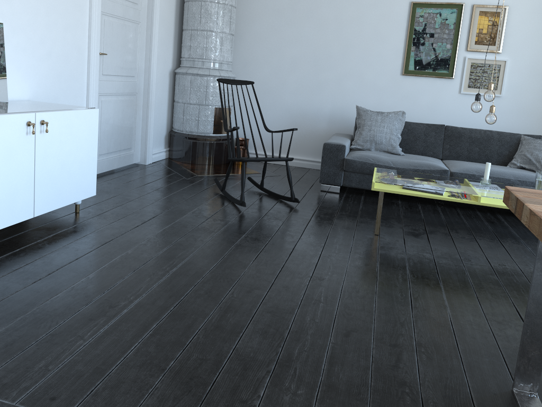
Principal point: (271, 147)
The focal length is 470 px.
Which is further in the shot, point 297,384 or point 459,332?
point 459,332

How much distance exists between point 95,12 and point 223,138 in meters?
2.05

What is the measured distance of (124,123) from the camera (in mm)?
4690

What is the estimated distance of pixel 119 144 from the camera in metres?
4.65

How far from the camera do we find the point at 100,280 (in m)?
2.26

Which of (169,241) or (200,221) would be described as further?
(200,221)

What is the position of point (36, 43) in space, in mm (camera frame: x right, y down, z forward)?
(-1675, -748, 3334)

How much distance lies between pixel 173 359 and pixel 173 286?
595 millimetres

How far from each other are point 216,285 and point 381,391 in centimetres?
97

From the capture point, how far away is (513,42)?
5.03 meters

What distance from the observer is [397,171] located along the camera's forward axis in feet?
35.7

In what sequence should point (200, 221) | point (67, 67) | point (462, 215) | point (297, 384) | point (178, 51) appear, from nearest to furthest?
point (297, 384)
point (200, 221)
point (67, 67)
point (462, 215)
point (178, 51)

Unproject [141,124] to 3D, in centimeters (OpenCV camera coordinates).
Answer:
(-140, -25, 501)

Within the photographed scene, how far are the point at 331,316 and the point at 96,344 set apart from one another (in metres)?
1.00

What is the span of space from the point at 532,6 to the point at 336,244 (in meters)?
3.67

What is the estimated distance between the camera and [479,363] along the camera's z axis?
1842 millimetres

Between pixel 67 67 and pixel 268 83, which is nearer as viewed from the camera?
pixel 67 67

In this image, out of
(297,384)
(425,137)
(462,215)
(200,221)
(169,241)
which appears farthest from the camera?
(425,137)

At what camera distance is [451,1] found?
512cm

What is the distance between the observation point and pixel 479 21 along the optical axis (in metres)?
5.08

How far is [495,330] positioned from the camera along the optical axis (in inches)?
83.7

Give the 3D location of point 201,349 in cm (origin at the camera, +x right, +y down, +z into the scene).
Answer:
(-26, 77, 177)

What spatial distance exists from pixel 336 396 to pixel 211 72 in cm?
413
